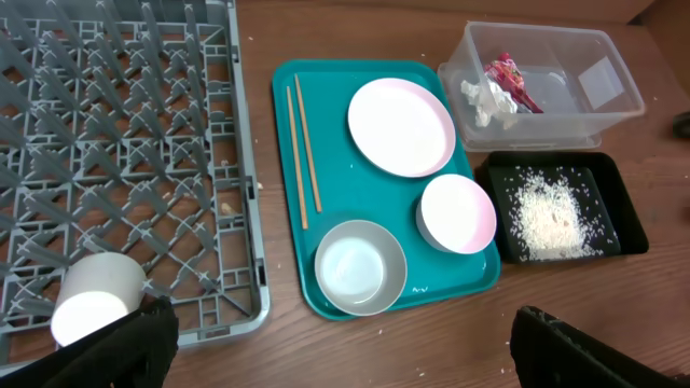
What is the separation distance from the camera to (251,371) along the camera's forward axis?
0.414 metres

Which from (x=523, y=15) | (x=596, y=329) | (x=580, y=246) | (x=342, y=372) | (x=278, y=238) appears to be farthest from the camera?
(x=523, y=15)

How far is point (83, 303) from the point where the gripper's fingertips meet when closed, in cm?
31.1

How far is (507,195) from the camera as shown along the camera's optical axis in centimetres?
59.3

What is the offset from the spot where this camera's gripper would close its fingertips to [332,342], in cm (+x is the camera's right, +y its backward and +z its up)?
(-1.6, -35.2, -15.5)

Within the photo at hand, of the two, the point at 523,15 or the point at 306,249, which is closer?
the point at 306,249

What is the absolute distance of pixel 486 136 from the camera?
0.602 m

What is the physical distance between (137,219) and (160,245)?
0.054m

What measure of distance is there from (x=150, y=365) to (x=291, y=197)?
1.359 ft

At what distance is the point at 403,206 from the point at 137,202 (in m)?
0.363

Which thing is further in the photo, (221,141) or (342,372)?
(221,141)

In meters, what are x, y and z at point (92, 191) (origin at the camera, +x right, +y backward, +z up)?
(-0.294, -0.402, 0.004)

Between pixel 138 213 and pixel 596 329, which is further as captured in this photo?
pixel 596 329

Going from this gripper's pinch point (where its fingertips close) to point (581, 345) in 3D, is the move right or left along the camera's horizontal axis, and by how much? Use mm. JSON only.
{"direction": "right", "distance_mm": 49}

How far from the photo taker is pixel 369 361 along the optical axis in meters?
0.448

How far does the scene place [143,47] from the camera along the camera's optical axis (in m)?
0.521

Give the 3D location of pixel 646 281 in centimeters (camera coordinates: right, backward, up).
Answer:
(51.6, -59.5, -15.0)

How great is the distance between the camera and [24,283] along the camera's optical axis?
37.8 cm

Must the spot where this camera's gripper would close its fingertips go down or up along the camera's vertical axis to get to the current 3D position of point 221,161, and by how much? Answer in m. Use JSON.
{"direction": "up", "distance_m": 0.081}

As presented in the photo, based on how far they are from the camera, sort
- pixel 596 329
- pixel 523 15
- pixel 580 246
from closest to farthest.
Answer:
pixel 596 329
pixel 580 246
pixel 523 15

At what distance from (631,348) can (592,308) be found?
0.262 ft

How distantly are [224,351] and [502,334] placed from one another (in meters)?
0.382

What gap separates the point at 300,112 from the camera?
0.552m

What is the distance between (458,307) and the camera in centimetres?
50.3

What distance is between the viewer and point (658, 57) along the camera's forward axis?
0.852 metres

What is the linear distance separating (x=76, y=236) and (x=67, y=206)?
1.52 inches

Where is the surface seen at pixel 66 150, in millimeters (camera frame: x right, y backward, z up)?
(-352, -436, 56)
